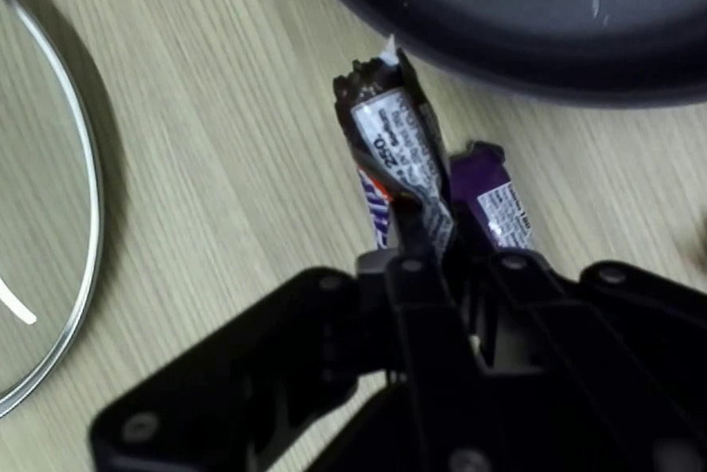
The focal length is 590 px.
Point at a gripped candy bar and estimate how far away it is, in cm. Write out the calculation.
Location: (385, 109)
Edges: (357, 165), (441, 139)
Apparent size = sqrt((441 - 357)^2 + (165 - 139)^2) = 88 px
True size ≈ 2.4 cm
Depth = focal length * true size / apparent size = 590 * 2.4 / 88 = 16.1 cm
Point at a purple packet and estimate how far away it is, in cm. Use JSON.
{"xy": [481, 181], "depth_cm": 24.5}
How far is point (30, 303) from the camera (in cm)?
30.4
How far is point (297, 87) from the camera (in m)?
0.271
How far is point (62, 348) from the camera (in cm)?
29.4
